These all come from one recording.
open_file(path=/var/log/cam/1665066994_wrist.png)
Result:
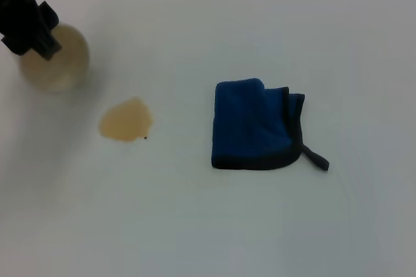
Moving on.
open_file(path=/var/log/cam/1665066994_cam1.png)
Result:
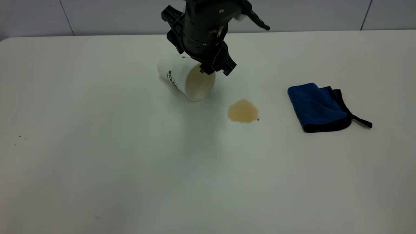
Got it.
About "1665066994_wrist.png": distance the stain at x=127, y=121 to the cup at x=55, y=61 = 11 cm
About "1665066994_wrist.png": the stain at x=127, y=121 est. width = 6 cm
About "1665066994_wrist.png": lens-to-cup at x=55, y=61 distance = 62 cm
